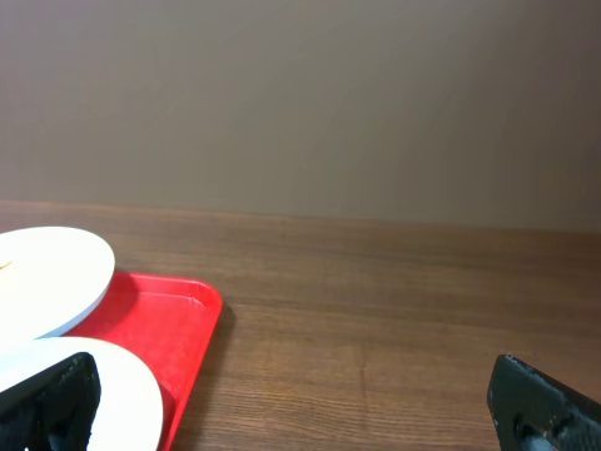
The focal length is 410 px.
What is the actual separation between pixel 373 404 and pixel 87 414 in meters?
0.267

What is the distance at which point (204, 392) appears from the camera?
314 millimetres

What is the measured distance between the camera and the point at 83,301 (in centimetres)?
38.2

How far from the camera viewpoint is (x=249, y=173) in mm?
605

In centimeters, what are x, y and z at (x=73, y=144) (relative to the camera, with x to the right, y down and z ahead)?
(-33.5, -11.9, 58.9)

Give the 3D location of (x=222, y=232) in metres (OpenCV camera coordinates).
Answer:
(-0.109, 0.009, 0.565)

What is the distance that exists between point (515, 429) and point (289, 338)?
0.302 meters

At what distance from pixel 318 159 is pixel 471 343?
0.324 meters

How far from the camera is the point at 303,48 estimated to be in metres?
0.528

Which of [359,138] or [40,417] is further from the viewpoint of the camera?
[359,138]

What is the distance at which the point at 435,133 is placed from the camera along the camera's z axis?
0.576 metres

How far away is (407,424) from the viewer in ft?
0.986

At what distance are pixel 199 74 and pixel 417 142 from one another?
317mm

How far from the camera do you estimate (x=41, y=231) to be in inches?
17.69

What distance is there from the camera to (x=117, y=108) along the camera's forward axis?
22.27 inches

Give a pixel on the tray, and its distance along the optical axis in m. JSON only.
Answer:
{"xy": [167, 327], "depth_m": 0.374}
